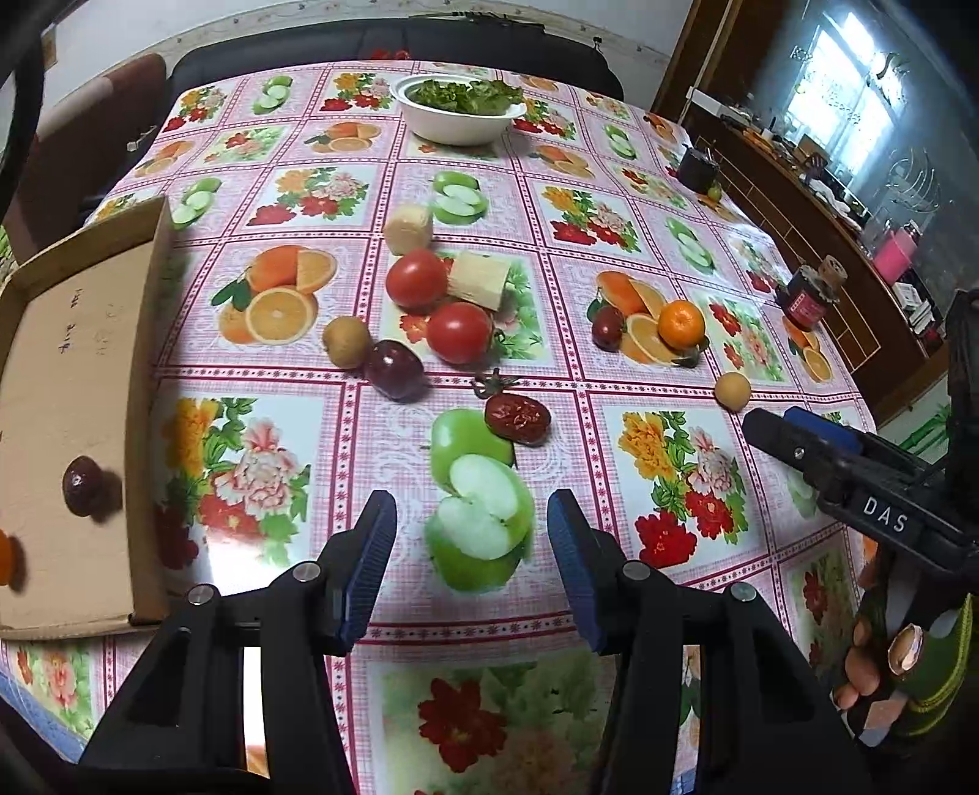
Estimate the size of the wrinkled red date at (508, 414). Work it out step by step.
Physical size ≈ 3.1 cm
Edges: (485, 407), (548, 428)
Size in pixels = √((548 - 485)² + (428 - 407)²) = 66 px
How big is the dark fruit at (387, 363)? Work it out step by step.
Physical size ≈ 3.1 cm
Edges: (371, 347), (417, 393)
Size in pixels = √((417 - 371)² + (393 - 347)²) = 65 px
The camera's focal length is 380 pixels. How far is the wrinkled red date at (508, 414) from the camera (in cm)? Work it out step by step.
Depth = focal length × physical size / size in pixels = 380 × 3.1 / 66 = 17.8 cm
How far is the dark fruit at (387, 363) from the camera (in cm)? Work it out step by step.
Depth = focal length × physical size / size in pixels = 380 × 3.1 / 65 = 18.1 cm
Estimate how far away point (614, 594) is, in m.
0.071
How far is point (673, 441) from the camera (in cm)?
19.9
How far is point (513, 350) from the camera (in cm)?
21.2
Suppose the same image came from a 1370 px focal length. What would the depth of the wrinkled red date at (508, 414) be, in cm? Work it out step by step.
Depth = focal length × physical size / size in pixels = 1370 × 3.1 / 66 = 64.3 cm
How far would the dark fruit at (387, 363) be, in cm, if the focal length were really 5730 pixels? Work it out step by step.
Depth = focal length × physical size / size in pixels = 5730 × 3.1 / 65 = 273.3 cm
